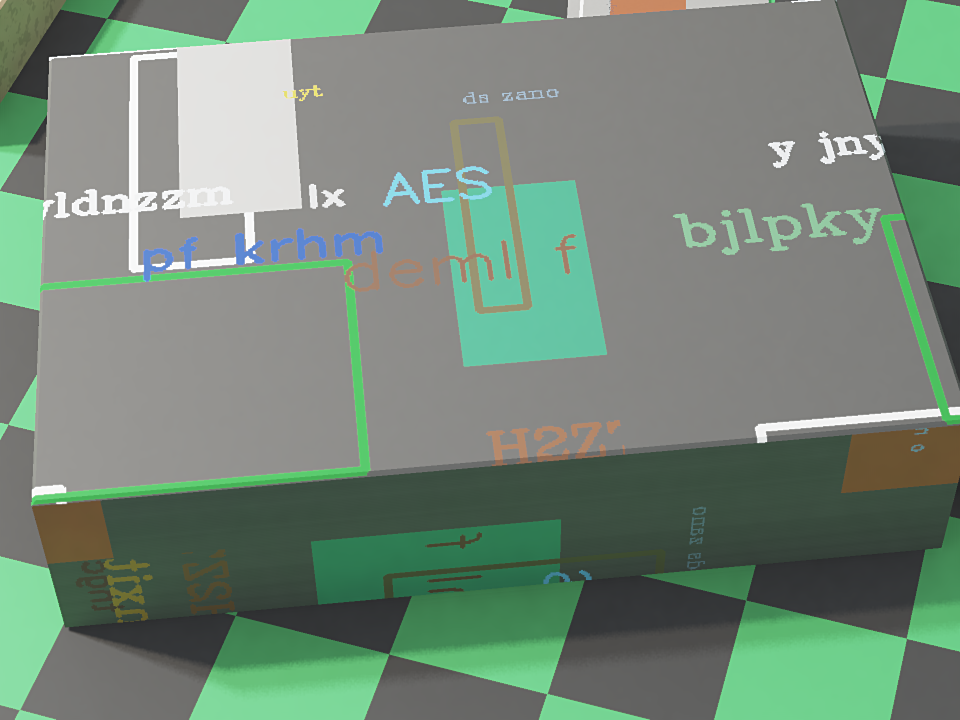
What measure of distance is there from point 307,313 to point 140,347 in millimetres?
35

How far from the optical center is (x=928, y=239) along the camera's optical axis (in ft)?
1.748

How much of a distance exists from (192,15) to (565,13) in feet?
0.330

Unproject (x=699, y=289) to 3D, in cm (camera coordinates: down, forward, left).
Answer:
(-1.5, 46.3, -4.7)

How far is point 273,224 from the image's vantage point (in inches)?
18.79

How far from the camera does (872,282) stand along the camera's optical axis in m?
0.464

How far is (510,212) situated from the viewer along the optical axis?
0.479 meters

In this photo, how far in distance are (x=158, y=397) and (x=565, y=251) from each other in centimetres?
9.3

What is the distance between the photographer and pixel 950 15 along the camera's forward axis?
0.587 meters

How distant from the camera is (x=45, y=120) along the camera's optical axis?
564mm

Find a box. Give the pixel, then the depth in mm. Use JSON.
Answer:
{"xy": [477, 314], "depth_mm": 459}

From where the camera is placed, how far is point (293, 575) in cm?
45.5

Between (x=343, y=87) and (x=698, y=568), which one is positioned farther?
(x=343, y=87)

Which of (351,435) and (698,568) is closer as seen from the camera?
(351,435)

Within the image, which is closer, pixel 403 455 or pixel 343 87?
pixel 403 455

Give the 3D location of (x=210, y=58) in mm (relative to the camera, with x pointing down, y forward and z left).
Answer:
(-71, 513, 63)

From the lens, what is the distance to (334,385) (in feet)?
1.466
